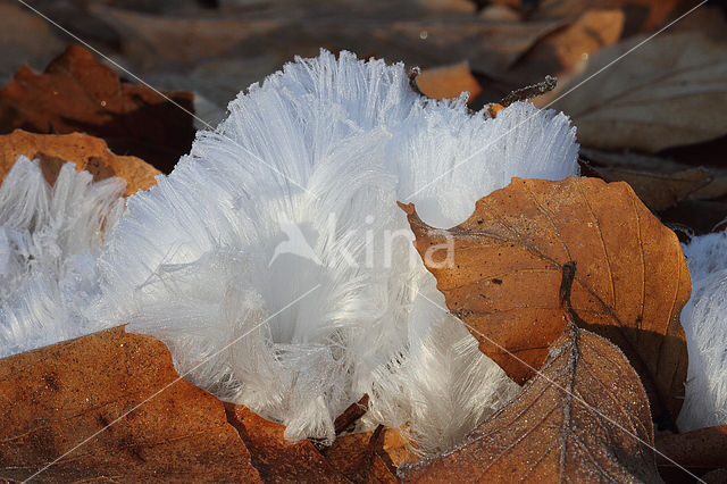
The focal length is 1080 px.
Give me the range from the camera to the brown dry leaf @ 536,259. Use m.
=> 0.215 meters
Along the viewing direction, how far away is the white ice crystal @ 323,249, in m?
=> 0.221 meters
If you stretched a string from the white ice crystal @ 323,249 straight to the brown dry leaf @ 536,259, how long would it be, in m?
=> 0.043 meters
How far from the camera would you say point 147,241 is, in m?
=> 0.223 meters
If you stretched a string from point 264,278 straight to point 147,241, how long would it be, in m?
=> 0.027 meters
